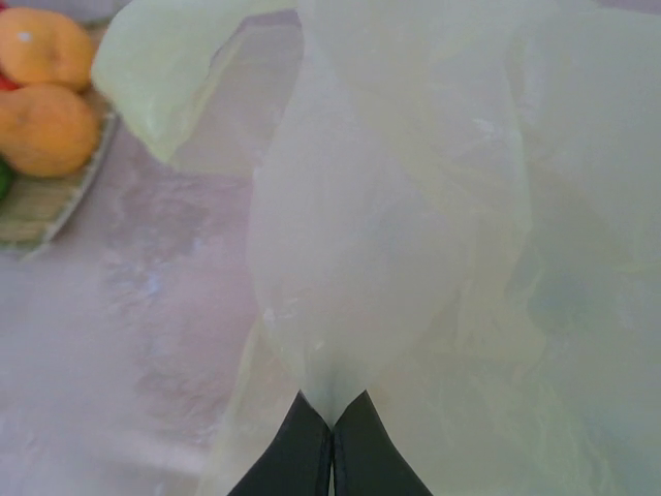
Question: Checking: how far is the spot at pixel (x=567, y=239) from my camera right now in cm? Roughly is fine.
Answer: 27

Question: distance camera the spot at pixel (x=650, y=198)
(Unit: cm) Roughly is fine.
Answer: 27

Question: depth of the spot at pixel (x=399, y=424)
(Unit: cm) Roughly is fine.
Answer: 26

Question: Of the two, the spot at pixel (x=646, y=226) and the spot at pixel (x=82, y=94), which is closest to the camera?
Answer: spot at pixel (x=646, y=226)

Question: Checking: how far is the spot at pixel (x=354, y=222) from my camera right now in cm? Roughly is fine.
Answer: 29

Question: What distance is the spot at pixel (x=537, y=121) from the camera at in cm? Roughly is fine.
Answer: 29

